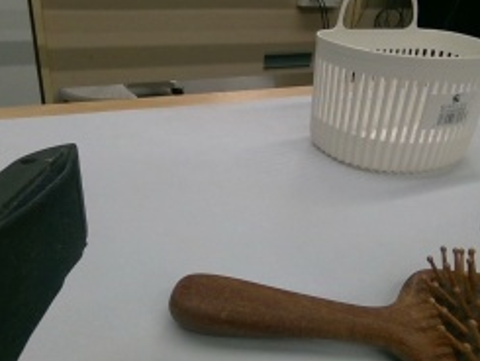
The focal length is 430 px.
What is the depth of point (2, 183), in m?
0.07
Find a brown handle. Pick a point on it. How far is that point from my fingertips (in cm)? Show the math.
Where the fingertips would meet: pixel (275, 161), depth ≈ 11.4 cm
Brown handle: pixel (222, 305), depth ≈ 19.6 cm
Ahead = object depth - fingertip depth = 19.6 - 11.4 = 8.2 cm
Right of the fingertips ≈ -1.8 cm
Down from the fingertips ≈ 7.2 cm
Total distance = sqrt(ahead^2 + right^2 + down^2) = sqrt(8.2^2 + (-1.8)^2 + 7.2^2) = 11.1 cm
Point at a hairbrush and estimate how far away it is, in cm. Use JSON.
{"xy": [465, 318], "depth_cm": 18.8}
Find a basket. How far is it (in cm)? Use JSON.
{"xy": [402, 79], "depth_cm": 31.9}
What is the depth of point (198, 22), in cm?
151.3
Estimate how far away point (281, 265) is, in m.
0.25
